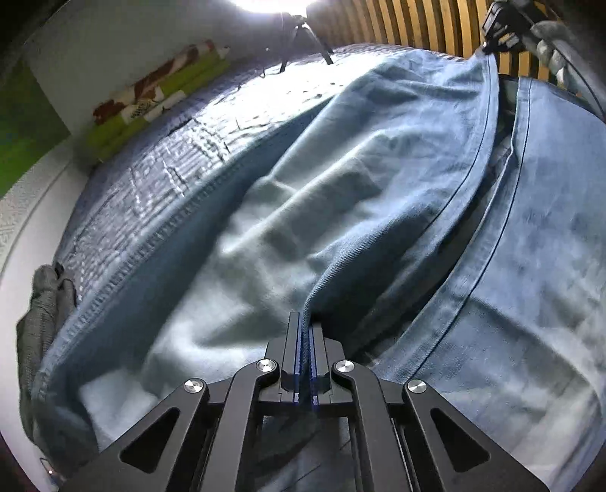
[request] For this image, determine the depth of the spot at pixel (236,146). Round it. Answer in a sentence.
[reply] The distance from the camera to the spot at pixel (236,146) comes out to 31 cm.
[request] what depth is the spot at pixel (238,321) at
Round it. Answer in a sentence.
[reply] The spot at pixel (238,321) has a depth from the camera of 15 cm.
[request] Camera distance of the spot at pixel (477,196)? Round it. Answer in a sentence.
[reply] In camera coordinates, the spot at pixel (477,196) has a depth of 14 cm.
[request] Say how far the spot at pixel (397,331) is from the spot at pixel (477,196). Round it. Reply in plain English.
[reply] Straight-line distance, the spot at pixel (397,331) to the spot at pixel (477,196): 12 cm.
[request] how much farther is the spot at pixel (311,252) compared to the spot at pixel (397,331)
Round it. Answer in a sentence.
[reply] The difference in camera distance, the spot at pixel (311,252) minus the spot at pixel (397,331), is 3 cm.
